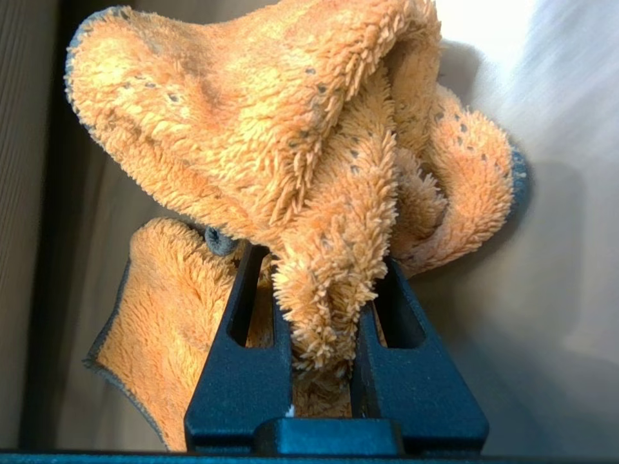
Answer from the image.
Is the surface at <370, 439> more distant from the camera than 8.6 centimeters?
Nope

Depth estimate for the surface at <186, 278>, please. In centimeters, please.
About 11.7 centimeters.

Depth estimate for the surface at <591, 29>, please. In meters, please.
The surface at <591, 29> sits about 0.117 meters away.

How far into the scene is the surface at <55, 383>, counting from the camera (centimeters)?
21.0 centimeters or so.

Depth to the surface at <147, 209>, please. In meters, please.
0.160 meters from the camera.

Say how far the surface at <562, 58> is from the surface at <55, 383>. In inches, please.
Just about 10.2 inches.

